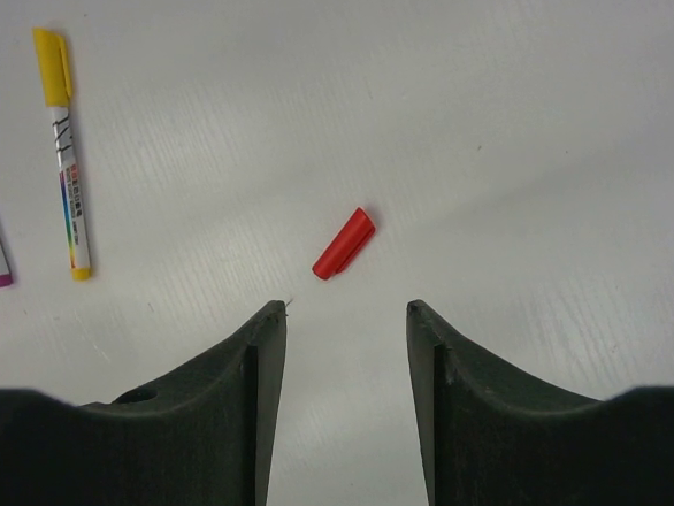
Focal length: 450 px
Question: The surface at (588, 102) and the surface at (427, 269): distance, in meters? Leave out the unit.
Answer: 0.108

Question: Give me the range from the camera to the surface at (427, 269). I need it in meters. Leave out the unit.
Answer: 0.232

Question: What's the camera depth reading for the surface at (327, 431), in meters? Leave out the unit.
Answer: 0.255

